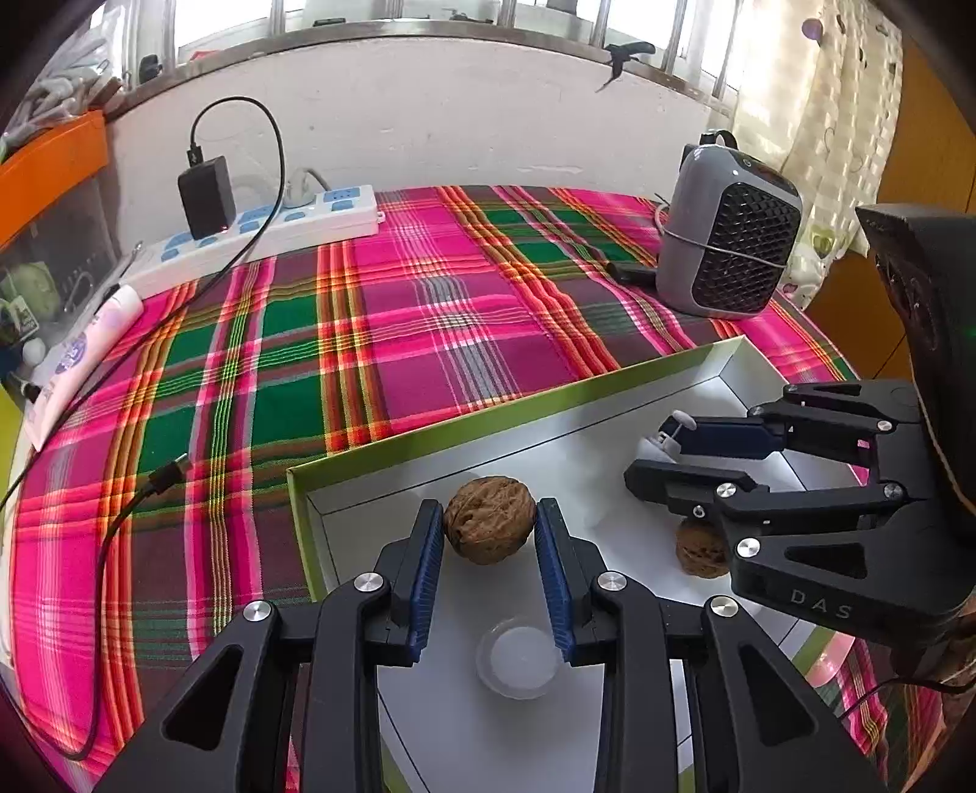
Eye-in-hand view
Question: If I tell someone to run a cable straight from the camera to one object, which needs more cable, the power strip or the walnut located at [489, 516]?
Answer: the power strip

Question: If you crop this photo from the bottom edge upward, is the power strip the last of the two to be cut away, compared with the walnut?
Answer: yes

